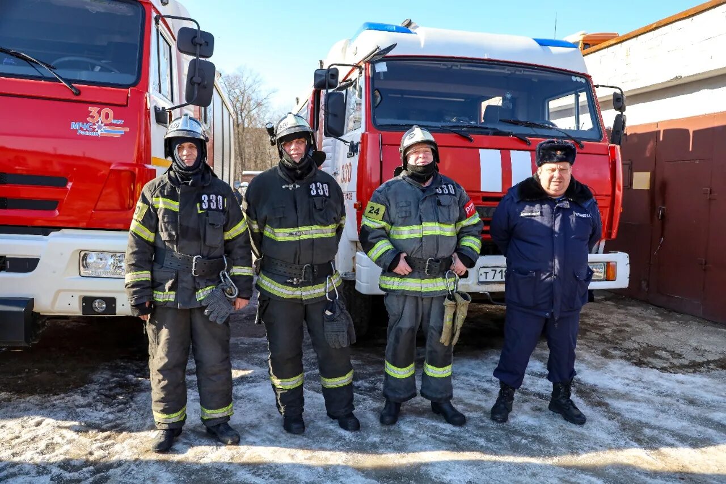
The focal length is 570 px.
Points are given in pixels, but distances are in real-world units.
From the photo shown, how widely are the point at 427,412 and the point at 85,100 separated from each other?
3.01m

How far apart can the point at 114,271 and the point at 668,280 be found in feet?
20.8

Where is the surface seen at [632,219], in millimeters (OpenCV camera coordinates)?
(3560, -299, 7488)

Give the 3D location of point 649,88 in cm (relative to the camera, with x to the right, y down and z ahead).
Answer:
(381, -205, 756)

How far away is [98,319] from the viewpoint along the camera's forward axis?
5.85 m

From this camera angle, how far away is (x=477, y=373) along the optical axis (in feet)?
15.1

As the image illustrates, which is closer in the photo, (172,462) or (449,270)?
(172,462)

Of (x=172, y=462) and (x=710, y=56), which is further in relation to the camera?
(x=710, y=56)

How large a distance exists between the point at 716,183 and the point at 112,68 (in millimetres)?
6169

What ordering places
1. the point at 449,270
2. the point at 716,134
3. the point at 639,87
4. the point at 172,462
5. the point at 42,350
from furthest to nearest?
the point at 639,87 → the point at 716,134 → the point at 42,350 → the point at 449,270 → the point at 172,462

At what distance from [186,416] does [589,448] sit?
96.8 inches

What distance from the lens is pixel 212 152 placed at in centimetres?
650

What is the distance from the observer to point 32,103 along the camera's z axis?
140 inches

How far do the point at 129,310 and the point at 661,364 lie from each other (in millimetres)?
4332

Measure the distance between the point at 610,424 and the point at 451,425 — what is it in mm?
1037

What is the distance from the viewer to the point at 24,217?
11.8 ft

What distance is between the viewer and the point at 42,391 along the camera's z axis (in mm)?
3953

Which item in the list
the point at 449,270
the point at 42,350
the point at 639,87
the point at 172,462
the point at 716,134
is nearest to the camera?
the point at 172,462

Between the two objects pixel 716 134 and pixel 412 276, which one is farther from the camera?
pixel 716 134

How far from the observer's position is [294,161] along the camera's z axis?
3445 mm

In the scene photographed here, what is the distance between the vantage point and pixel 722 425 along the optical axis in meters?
3.67

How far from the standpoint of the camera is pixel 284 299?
342 cm

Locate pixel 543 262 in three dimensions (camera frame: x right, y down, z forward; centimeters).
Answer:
(115, 13, 363)
